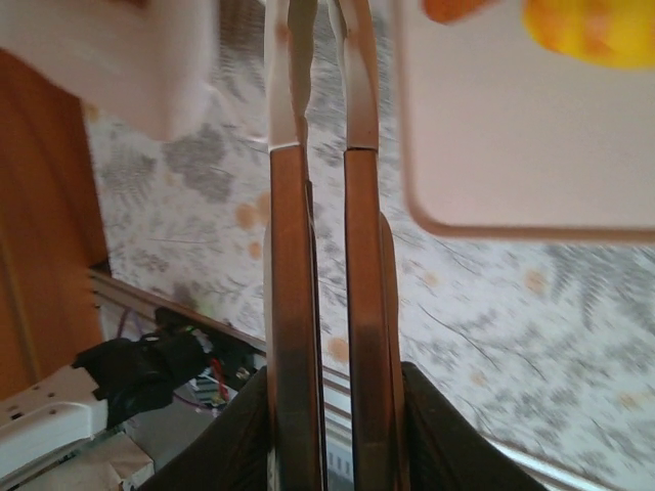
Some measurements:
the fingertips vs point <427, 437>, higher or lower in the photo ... Higher.
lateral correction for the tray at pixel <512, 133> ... Right.
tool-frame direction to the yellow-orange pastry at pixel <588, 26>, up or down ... Up.
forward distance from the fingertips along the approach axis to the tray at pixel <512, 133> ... 0.193 m.
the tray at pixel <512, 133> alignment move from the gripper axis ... Right by 0.116 m, then up by 0.023 m.
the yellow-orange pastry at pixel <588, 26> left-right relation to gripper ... Right.
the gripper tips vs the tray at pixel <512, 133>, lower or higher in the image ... Lower.
